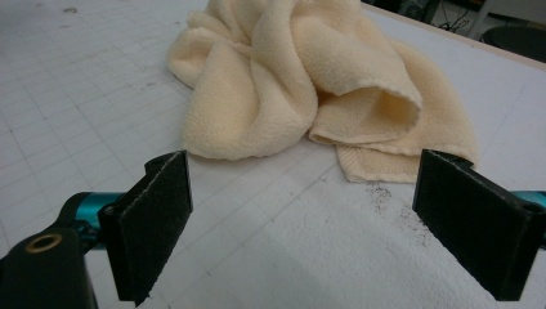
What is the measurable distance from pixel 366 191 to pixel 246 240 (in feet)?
0.277

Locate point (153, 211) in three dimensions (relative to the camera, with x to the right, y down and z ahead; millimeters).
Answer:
(-32, 16, 76)

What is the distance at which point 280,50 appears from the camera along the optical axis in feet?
0.641

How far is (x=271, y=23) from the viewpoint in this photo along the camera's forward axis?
199 mm

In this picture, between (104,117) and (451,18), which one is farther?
(451,18)

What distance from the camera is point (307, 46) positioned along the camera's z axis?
197 mm

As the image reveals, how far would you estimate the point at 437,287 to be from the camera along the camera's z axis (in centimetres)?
14.3

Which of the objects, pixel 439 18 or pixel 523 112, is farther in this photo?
pixel 439 18

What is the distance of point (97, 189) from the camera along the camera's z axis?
7.08 inches

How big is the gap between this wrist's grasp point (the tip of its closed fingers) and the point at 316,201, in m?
0.072

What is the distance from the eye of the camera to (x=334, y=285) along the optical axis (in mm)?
143

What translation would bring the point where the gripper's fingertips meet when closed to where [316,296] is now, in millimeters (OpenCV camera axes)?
(13, 64, 26)

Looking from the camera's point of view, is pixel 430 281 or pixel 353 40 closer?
pixel 430 281

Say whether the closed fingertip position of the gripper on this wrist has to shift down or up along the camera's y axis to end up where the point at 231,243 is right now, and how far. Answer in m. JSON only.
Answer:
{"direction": "down", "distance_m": 0.044}

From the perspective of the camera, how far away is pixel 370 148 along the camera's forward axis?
8.27 inches

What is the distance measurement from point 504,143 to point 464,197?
0.639 ft

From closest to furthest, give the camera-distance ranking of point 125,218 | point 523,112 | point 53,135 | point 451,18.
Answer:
point 125,218 < point 53,135 < point 523,112 < point 451,18

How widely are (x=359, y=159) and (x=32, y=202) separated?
216 millimetres

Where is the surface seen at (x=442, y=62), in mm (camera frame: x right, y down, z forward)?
(193, -104, 317)

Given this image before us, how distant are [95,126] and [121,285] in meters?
0.196

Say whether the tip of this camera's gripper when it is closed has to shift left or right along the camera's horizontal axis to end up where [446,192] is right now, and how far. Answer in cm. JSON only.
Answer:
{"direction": "right", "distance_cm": 4.4}

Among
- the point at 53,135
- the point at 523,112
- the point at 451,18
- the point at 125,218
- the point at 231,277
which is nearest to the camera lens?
the point at 125,218

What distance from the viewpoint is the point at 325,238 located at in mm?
160

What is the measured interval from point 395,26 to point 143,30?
1.093ft

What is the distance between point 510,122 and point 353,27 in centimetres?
16.2

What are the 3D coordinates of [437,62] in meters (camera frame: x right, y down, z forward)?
(0.187, -0.104, 0.316)

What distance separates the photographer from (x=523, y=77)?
0.974 feet
